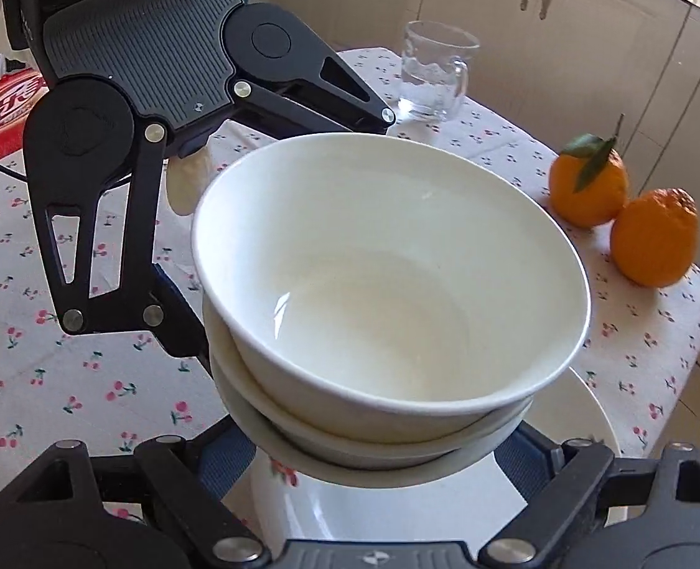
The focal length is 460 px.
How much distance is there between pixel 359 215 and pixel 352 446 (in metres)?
0.080

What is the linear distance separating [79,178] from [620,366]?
0.344m

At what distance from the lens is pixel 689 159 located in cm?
83.9

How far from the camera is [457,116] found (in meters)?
0.503

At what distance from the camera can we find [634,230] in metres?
0.334

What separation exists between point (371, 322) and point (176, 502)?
8.5 cm

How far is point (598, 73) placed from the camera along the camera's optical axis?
935mm

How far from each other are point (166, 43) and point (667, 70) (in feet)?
3.568

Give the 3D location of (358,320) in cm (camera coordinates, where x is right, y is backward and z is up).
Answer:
(0.2, -13.9, -1.1)

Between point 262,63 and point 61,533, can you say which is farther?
point 262,63

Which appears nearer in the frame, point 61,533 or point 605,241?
point 61,533

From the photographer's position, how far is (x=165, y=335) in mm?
147

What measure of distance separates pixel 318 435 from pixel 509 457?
0.050m

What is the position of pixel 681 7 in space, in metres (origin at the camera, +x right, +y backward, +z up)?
(0.707, -0.681, 0.624)

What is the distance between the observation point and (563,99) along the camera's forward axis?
104.6 cm

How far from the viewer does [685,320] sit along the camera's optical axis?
1.098 feet

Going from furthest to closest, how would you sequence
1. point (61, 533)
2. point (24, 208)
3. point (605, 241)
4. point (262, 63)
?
1. point (605, 241)
2. point (24, 208)
3. point (262, 63)
4. point (61, 533)

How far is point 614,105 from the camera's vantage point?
3.091ft

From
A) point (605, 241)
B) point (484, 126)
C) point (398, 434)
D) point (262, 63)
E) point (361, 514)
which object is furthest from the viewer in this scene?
point (484, 126)

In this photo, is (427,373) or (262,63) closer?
(427,373)

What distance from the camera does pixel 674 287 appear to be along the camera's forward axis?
0.363 metres

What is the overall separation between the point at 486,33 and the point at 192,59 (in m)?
1.235

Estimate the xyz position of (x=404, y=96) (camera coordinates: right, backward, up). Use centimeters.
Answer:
(5.8, -48.8, 21.2)
